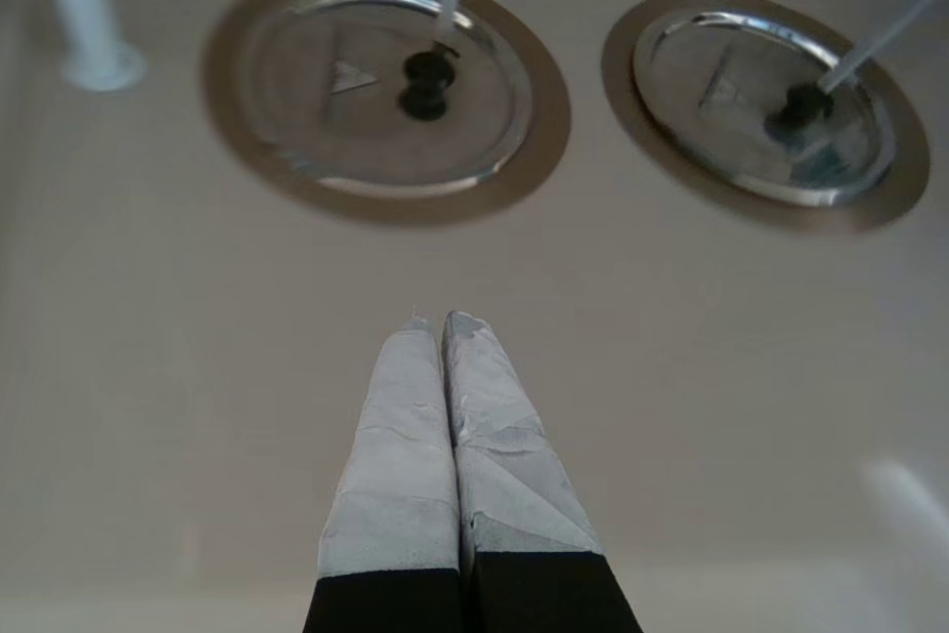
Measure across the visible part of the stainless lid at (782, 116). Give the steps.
Actual span ≈ 24.2 cm
Edge pixels: (637, 40), (887, 171)
Apparent span = sqrt((887 - 637)^2 + (171 - 40)^2) = 282 px
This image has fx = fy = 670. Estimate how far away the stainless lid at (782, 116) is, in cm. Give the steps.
Distance = focal length * actual span / apparent span = 670 * 24.2 / 282 = 57.5 cm
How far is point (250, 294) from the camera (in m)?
0.452
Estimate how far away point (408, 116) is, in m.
0.541
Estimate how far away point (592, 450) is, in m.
0.434
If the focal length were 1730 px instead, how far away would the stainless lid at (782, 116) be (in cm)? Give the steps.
Distance = focal length * actual span / apparent span = 1730 * 24.2 / 282 = 148.5 cm
